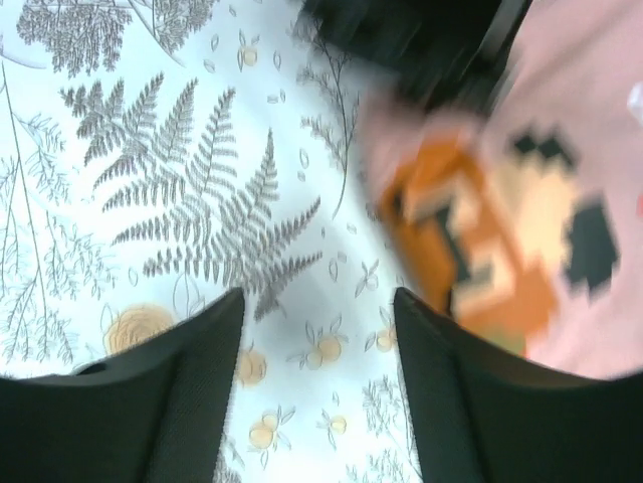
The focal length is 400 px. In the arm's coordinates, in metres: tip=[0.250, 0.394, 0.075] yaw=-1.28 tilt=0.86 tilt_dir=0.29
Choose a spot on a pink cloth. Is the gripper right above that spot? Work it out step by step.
Pink cloth: pixel (579, 47)
Spot straight below the gripper: (319, 281)
Gap right in the image ≈ 0.132 m
Gap up in the image ≈ 0.119 m
Image right, in the arm's axes = (cos(yaw), sin(yaw)) = (cos(-1.28), sin(-1.28)) = (0.287, -0.958)
Image up, in the arm's axes = (-sin(yaw), cos(yaw)) = (0.958, 0.287)
Move = gap right · image right + gap up · image up = 0.132 · (0.287, -0.958) + 0.119 · (0.958, 0.287) = (0.152, -0.092) m
Goal = tip + move = (0.250, 0.394) + (0.152, -0.092) = (0.402, 0.302) m
Distance to move = √(0.152² + (-0.092)²) = 0.178 m
Lined up (within 0.02 m)? 0.178 ≥ 0.02, so no
